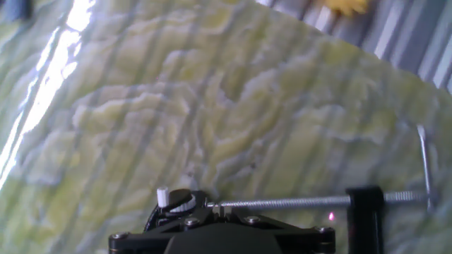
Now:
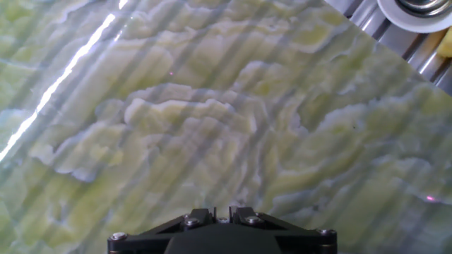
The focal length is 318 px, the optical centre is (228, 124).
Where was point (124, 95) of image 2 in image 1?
[69, 105]
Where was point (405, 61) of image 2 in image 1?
[301, 21]
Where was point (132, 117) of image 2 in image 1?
[79, 122]
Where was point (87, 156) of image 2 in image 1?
[50, 164]
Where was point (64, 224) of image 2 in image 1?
[44, 222]
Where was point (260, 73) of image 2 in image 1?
[181, 60]
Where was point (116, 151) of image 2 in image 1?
[73, 153]
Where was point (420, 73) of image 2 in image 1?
[317, 28]
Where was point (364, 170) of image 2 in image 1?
[286, 125]
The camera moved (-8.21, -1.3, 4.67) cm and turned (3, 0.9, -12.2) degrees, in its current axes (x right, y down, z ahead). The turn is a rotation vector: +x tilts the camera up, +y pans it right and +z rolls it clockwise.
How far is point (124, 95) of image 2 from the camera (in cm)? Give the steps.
Match in image 1: (69, 105)
Lens distortion: small
Corrected for the turn = (69, 105) rotated by (-3, -0.9, 12.2) degrees = (69, 88)
Disparity in x = 69 − 124 = -55 px
Pixels from centre = 69 − 228 = -159 px
Depth = (focal length × move right − pixels from centre × move ahead) ÷ disparity = (318 × (-8.21) − (-159) × 4.67) ÷ (-55) = (-2610.78 − (-742.53)) ÷ (-55) = -1868.25 ÷ (-55) = 34.0 cm
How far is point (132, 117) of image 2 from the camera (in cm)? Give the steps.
Match in image 1: (79, 122)
Lens distortion: small
Corrected for the turn = (79, 122) rotated by (-3, -0.9, 12.2) degrees = (75, 106)
Disparity in x = 75 − 132 = -57 px
Pixels from centre = 75 − 228 = -153 px
Depth = (focal length × move right − pixels from centre × move ahead) ÷ disparity = (318 × (-8.21) − (-153) × 4.67) ÷ (-57) = (-2610.78 − (-714.51)) ÷ (-57) = -1896.27 ÷ (-57) = 33.3 cm
